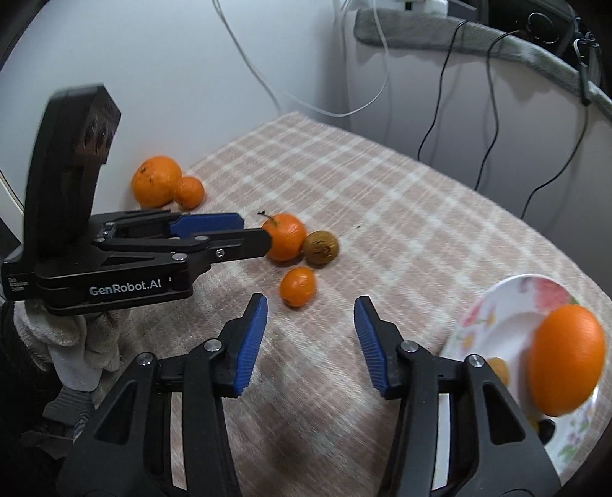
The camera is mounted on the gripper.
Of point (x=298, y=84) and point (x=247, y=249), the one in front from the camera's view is point (x=247, y=249).
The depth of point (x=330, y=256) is 17.4 centimeters.
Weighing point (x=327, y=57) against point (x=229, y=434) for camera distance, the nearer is point (x=229, y=434).
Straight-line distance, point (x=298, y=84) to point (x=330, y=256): 36.1 centimeters.
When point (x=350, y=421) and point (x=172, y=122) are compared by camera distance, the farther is point (x=172, y=122).
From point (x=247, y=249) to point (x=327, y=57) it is 44.3 centimeters.
